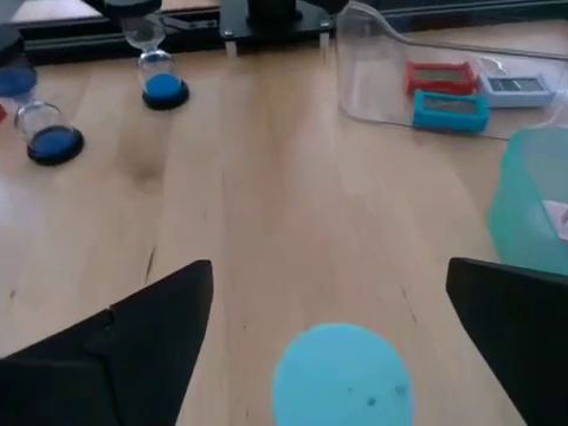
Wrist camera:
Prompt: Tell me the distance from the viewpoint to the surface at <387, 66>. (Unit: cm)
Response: 40.7cm

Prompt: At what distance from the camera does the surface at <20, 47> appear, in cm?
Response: 28.3cm

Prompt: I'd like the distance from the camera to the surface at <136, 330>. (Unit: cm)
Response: 6.9cm

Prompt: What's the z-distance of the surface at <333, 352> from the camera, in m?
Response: 0.126m

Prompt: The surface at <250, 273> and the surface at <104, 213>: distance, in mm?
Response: 128mm

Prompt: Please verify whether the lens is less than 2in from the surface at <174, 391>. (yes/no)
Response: no

